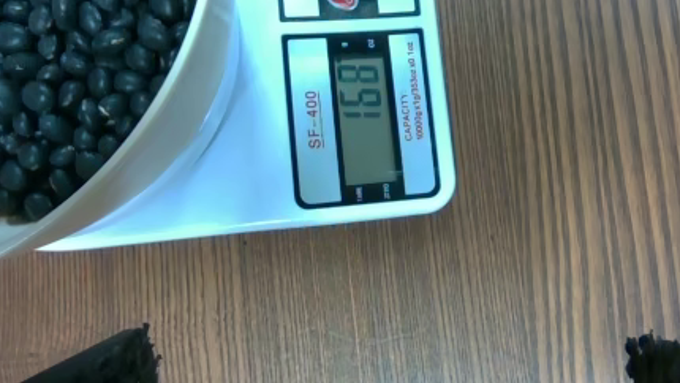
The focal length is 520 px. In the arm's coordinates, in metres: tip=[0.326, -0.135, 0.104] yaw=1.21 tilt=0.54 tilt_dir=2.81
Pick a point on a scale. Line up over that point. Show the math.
Scale: pixel (321, 151)
Where the gripper would land: (408, 282)
Offset right in the image ≈ -0.034 m
Offset up in the image ≈ 0.052 m
Image right, in the arm's axes = (cos(yaw), sin(yaw)) = (cos(1.21), sin(1.21)) = (0.353, 0.936)
Image up, in the arm's axes = (-sin(yaw), cos(yaw)) = (-0.936, 0.353)
Move = offset right * image right + offset up * image up = -0.034 * (0.353, 0.936) + 0.052 * (-0.936, 0.353) = (-0.061, -0.013) m
New position = tip + move = (0.326, -0.135) + (-0.061, -0.013) = (0.265, -0.148) m
Distance to move = sqrt((-0.061)^2 + (-0.013)^2) = 0.062 m
Lined up to begin with (within 0.02 m)? 0.062 >= 0.02, so no
